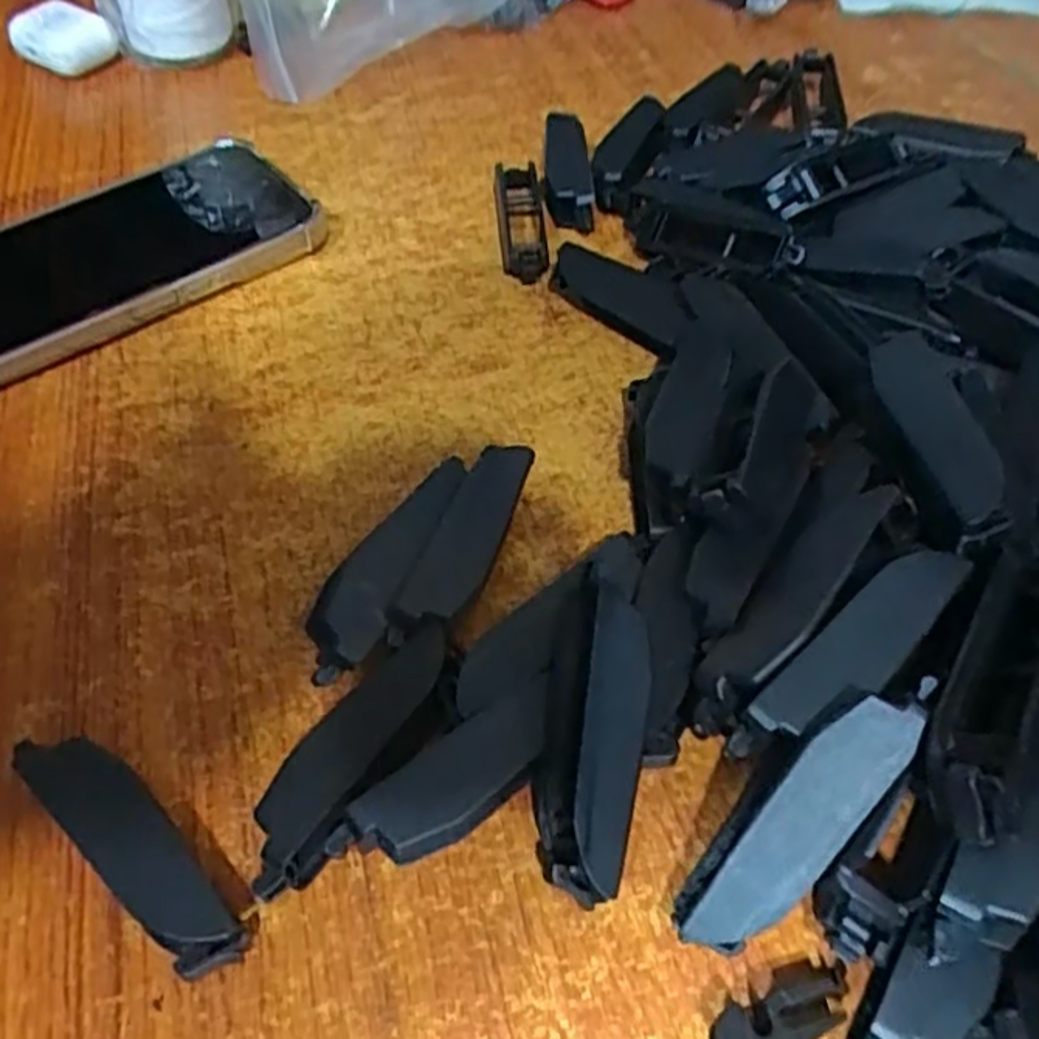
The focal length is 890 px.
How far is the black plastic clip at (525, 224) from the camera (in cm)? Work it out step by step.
Endpoints: (514, 166), (528, 285)
Physical size ~ 4.9 cm
Size in the image = sqrt((528 - 514)**2 + (285 - 166)**2) = 120 px
Distance = focal length * physical size / size in the image = 890 * 4.9 / 120 = 36.3 cm
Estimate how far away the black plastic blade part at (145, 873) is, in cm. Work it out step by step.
Endpoints: (24, 739), (211, 970)
Physical size ~ 6.8 cm
Size in the image = sqrt((211 - 24)**2 + (970 - 739)**2) = 297 px
Distance = focal length * physical size / size in the image = 890 * 6.8 / 297 = 20.4 cm
